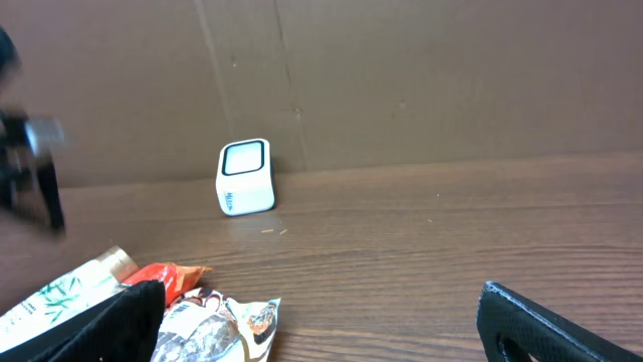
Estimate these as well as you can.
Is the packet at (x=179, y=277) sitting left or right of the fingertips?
The answer is left.
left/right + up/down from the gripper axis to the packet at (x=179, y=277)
Shift 0.155 metres to the left and 0.175 metres down.
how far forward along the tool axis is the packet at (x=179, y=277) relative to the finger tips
That'd be 0.208 metres.
